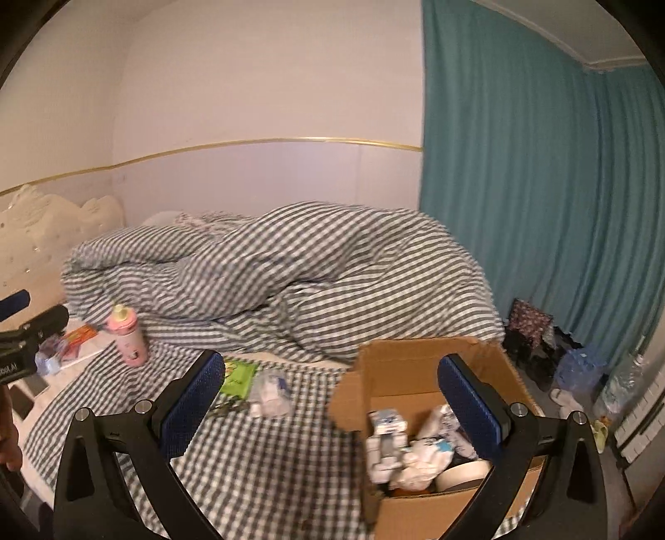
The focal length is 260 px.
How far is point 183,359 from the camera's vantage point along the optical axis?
546 millimetres

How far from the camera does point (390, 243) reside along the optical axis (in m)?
0.60

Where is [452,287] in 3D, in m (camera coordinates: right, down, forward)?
(0.283, 0.020, 0.562)

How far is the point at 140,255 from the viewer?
58.3 centimetres

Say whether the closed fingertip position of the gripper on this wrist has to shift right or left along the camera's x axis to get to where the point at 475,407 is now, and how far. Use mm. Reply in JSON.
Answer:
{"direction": "right", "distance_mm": 50}

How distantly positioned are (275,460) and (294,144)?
1327 millimetres

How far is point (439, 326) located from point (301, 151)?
1.10 m

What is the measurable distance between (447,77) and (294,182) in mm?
1103

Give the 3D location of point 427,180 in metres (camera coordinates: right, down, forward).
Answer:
(0.527, -0.545, 1.286)

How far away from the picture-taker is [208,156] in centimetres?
123.0

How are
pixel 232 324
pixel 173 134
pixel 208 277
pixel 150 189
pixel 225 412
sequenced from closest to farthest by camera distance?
1. pixel 225 412
2. pixel 208 277
3. pixel 232 324
4. pixel 173 134
5. pixel 150 189

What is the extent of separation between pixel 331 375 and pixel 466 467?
1.159ft

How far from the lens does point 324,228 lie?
0.54m

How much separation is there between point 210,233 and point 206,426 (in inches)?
23.13

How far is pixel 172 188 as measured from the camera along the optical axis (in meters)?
1.30

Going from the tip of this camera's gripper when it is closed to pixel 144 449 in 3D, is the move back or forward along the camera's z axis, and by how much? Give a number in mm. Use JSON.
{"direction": "back", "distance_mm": 85}

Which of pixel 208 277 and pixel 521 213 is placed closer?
pixel 208 277

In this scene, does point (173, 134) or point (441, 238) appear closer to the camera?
point (441, 238)

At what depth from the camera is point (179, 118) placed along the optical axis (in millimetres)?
1127

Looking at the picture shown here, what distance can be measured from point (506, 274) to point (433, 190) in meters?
0.84

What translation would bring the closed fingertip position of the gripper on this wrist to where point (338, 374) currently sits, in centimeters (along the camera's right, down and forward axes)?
(1.1, 17.4, 41.2)

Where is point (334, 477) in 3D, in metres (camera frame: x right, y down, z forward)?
(0.003, 0.311, 0.313)

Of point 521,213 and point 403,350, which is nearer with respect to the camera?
point 403,350

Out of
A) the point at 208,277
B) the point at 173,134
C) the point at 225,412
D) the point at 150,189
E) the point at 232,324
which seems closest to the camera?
the point at 225,412

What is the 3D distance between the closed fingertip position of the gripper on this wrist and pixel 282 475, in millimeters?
342

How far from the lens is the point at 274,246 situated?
1.686 ft

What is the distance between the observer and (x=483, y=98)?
103.9 cm
